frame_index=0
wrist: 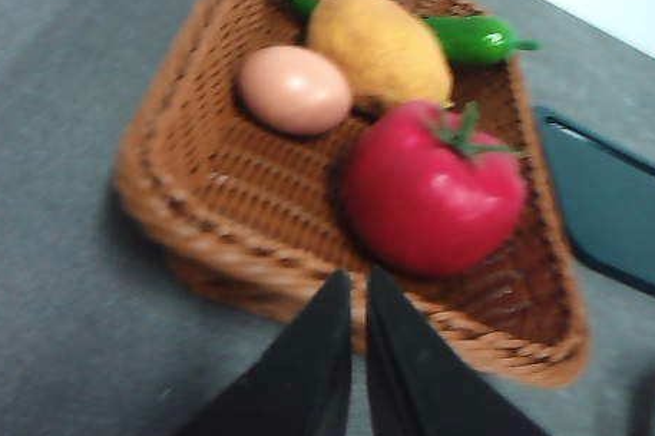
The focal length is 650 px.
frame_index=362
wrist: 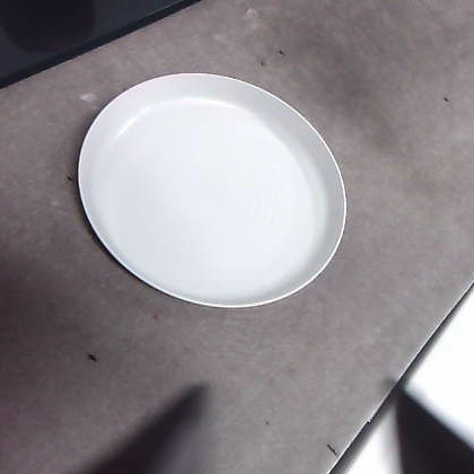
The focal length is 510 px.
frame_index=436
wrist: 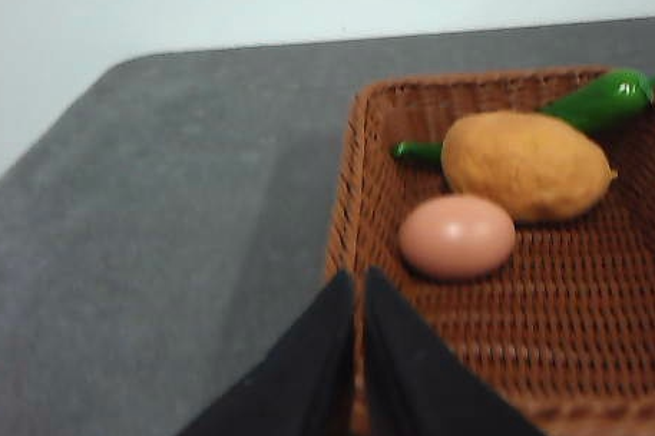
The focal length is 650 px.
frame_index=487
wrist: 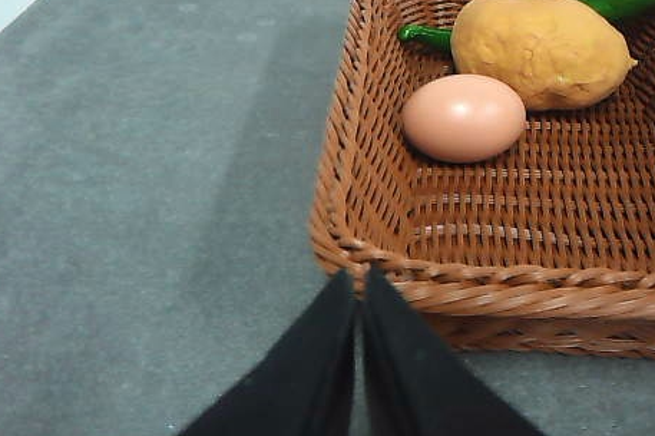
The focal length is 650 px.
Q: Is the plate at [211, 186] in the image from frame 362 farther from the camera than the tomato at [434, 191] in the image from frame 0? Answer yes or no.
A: Yes.
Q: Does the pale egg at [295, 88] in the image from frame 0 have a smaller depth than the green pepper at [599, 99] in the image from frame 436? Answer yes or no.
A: Yes.
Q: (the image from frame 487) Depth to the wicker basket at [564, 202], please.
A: 30.0 centimetres.
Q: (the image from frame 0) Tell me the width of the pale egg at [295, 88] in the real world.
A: 5.8 centimetres.
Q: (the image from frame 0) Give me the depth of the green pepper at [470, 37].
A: 41.3 centimetres.
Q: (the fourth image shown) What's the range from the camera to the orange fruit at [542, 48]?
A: 32.5 centimetres.
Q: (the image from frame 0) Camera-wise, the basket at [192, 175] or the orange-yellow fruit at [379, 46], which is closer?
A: The basket.
